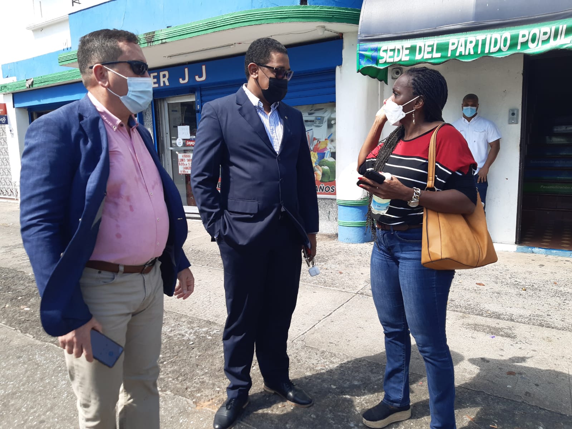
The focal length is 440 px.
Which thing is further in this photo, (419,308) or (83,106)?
(419,308)

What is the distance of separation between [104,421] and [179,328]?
83.6 inches

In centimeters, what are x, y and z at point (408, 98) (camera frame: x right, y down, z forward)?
(64, -60, 228)

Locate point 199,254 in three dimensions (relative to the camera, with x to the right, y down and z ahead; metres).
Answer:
(-1.29, 0.59, 6.54)

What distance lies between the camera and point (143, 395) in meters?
2.04

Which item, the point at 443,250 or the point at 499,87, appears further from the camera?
the point at 499,87

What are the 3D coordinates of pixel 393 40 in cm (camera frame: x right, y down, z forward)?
(133, -215, 545)

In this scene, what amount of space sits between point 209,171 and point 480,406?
215cm

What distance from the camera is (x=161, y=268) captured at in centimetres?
225

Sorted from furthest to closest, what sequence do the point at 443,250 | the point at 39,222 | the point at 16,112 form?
the point at 16,112 > the point at 443,250 > the point at 39,222

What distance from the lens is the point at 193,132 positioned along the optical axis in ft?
30.0

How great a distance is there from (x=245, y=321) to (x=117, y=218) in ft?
3.62

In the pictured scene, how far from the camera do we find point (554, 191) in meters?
7.96

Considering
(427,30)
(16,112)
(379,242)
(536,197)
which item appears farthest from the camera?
(16,112)

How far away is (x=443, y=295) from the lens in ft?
7.29

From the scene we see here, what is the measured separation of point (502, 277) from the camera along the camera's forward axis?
496 centimetres

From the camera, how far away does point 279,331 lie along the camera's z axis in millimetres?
2752

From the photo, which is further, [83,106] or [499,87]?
[499,87]

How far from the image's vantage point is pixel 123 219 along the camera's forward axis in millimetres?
1839

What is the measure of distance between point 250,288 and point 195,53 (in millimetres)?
6519

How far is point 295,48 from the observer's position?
709cm

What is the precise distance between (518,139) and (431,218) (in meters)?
4.54

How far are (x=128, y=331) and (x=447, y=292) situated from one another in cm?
158
